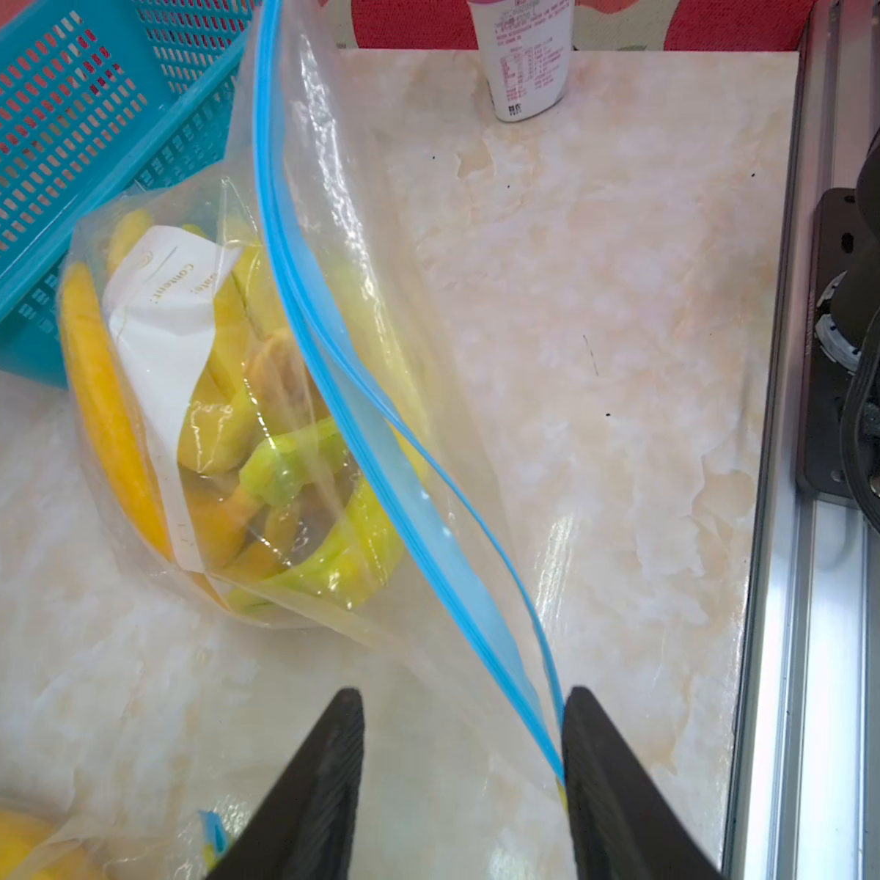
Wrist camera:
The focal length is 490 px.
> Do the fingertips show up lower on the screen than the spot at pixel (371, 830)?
no
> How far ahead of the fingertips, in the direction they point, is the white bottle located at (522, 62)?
38.4 cm
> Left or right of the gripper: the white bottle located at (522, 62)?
right
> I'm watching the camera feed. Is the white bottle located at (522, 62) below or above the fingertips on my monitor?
above
